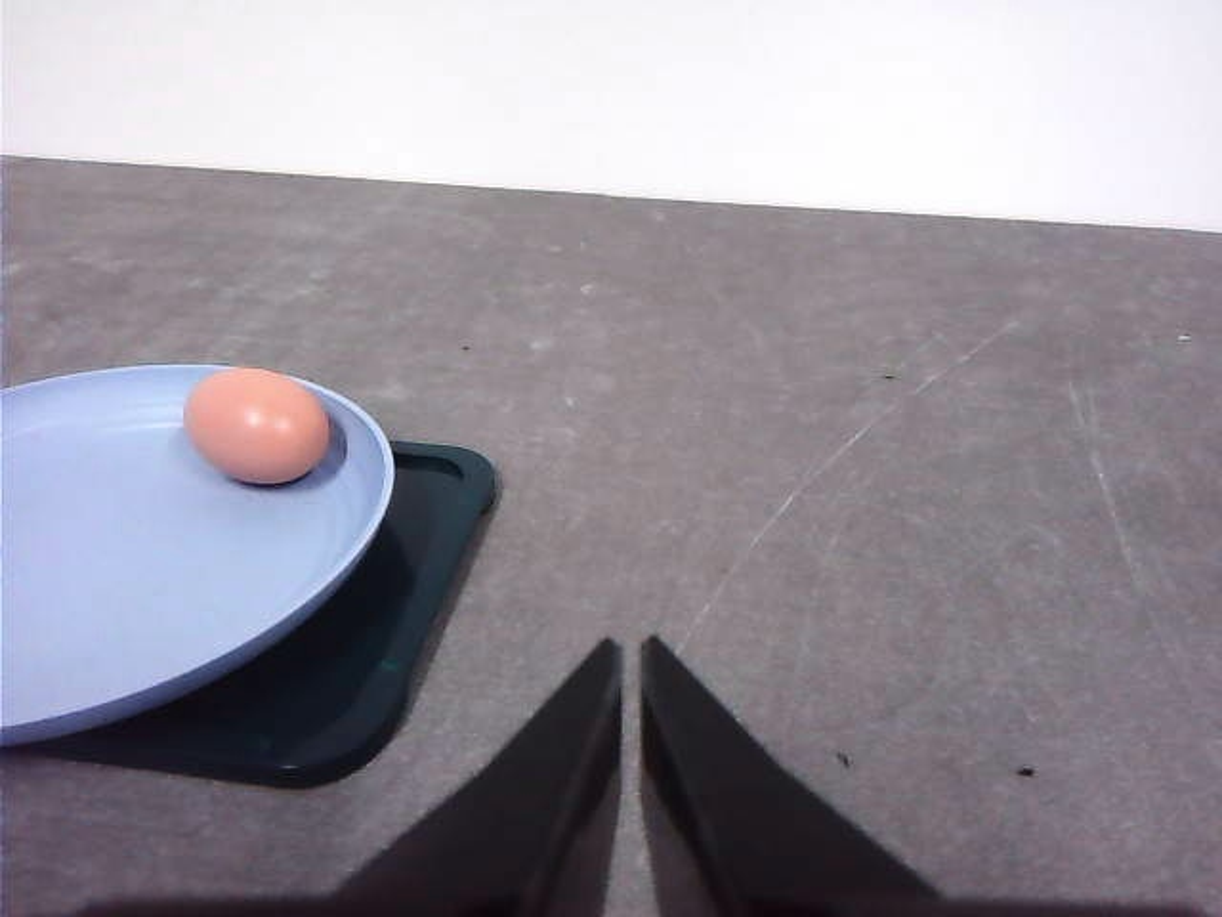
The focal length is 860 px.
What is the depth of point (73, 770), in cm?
23.8
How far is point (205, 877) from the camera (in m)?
0.215
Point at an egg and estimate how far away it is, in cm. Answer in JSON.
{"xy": [254, 425], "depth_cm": 31.8}
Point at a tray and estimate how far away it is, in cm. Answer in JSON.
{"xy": [382, 669], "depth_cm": 26.5}
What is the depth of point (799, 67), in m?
0.638
